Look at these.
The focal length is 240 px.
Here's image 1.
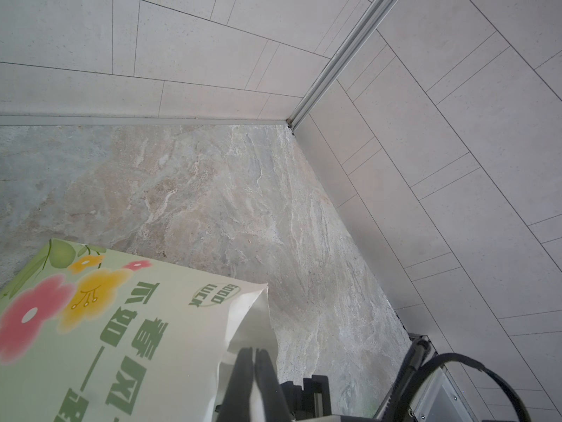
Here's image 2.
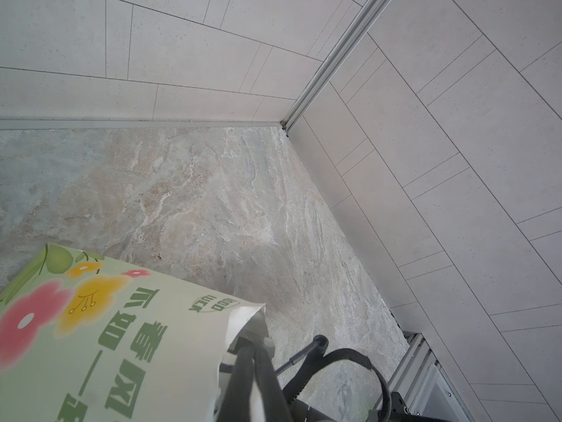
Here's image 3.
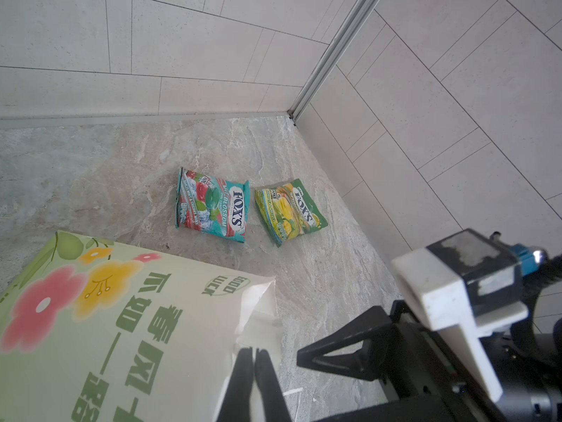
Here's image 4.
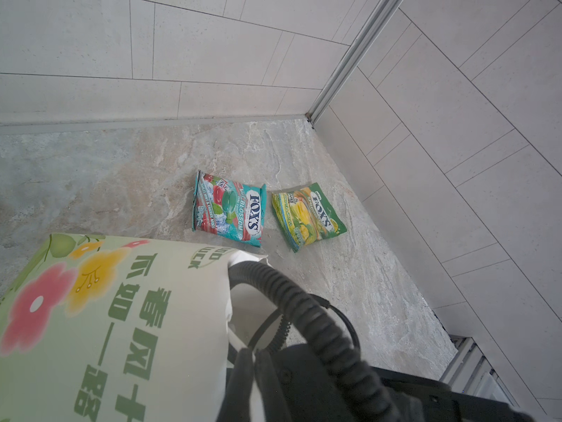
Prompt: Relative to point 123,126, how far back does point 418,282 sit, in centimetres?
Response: Roughly 28.2 centimeters

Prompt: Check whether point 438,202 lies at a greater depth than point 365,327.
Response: Yes

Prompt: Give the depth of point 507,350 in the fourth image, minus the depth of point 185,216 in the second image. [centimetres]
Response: 16.8 centimeters

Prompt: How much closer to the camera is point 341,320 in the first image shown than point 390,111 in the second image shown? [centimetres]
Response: 13.3 centimeters

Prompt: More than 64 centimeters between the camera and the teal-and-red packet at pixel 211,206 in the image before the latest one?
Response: No

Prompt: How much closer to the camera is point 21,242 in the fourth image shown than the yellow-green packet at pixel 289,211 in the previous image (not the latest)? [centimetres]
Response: 30.5 centimeters

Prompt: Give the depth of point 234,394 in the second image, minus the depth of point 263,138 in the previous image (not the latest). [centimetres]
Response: -61.1 centimeters

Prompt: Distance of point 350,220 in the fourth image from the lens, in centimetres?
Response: Roughly 65.7 centimeters

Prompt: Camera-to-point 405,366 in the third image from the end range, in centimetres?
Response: Roughly 62.4 centimeters

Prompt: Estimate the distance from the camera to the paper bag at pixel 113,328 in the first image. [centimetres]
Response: Roughly 13.7 centimeters

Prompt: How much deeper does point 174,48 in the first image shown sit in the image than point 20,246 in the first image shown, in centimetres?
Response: Roughly 17.1 centimeters

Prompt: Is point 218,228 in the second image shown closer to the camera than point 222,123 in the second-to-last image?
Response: Yes

